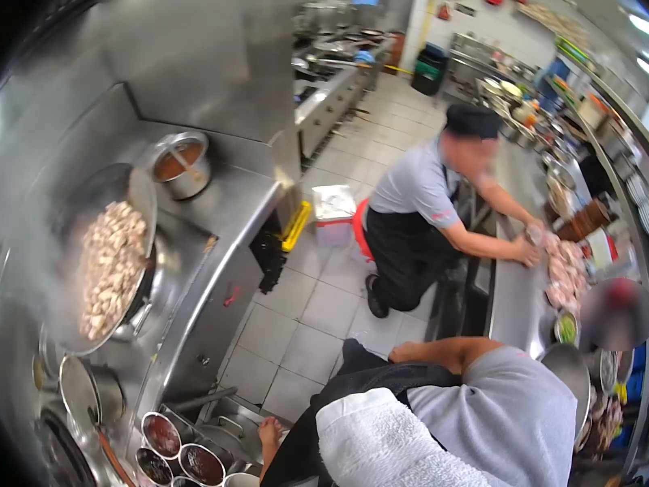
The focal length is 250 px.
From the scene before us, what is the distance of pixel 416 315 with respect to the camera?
1553 millimetres

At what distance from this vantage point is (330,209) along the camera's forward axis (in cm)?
147.9

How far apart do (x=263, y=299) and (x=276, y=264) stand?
252mm

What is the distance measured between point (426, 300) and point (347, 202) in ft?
2.71

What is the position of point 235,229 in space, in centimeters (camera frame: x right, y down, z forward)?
(-34.8, -5.5, 93.0)

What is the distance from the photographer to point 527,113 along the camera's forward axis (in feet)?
3.98

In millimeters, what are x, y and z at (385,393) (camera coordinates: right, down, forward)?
(63, 162, 229)

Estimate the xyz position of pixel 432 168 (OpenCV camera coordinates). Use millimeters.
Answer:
(364, -258, 772)

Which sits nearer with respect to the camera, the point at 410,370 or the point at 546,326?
the point at 410,370

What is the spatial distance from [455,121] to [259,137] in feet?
2.36

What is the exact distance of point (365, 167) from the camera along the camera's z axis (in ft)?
7.08

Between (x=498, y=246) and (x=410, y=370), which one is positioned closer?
(x=410, y=370)

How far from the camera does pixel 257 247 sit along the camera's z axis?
1.50 metres

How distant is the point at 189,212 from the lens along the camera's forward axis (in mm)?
978

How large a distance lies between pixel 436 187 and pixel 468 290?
1.945 feet

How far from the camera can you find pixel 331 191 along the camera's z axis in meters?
1.51

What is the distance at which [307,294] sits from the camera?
5.300 ft

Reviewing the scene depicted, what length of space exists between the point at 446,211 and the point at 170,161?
1.17 m

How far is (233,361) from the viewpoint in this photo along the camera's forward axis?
142.7 cm

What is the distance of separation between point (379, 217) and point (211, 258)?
2.414 ft
